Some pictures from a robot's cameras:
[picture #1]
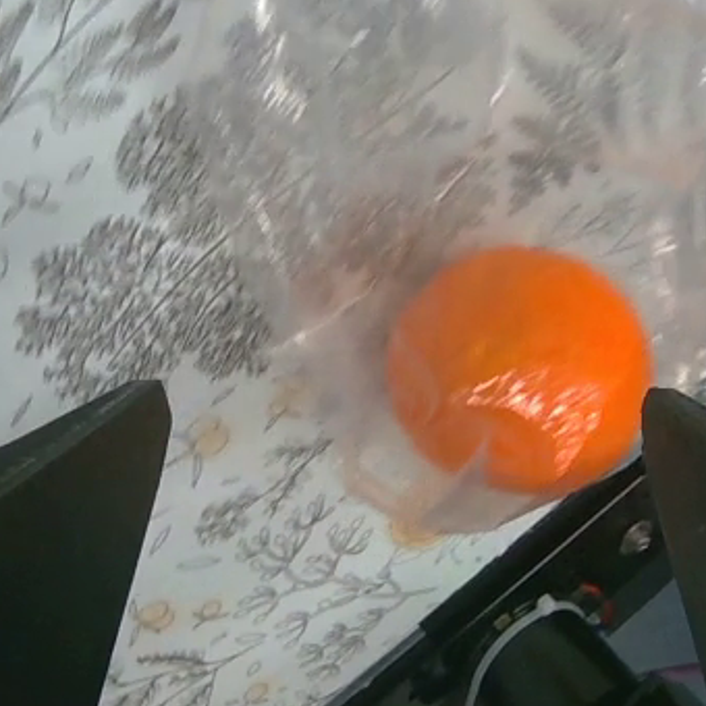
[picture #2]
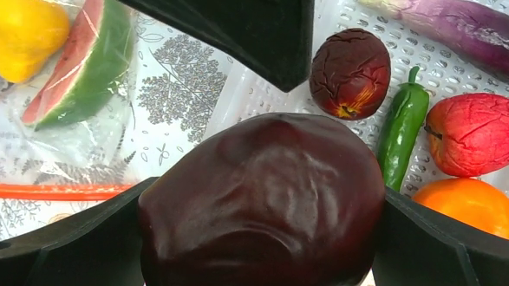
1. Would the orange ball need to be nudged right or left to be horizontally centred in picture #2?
left
